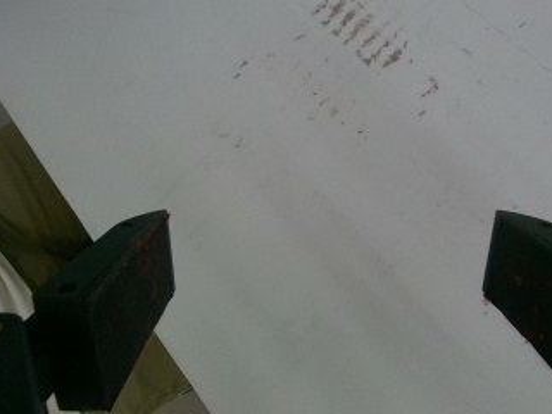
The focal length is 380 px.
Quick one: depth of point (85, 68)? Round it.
11 in
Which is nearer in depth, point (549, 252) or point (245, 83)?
point (549, 252)
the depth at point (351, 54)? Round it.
9 in
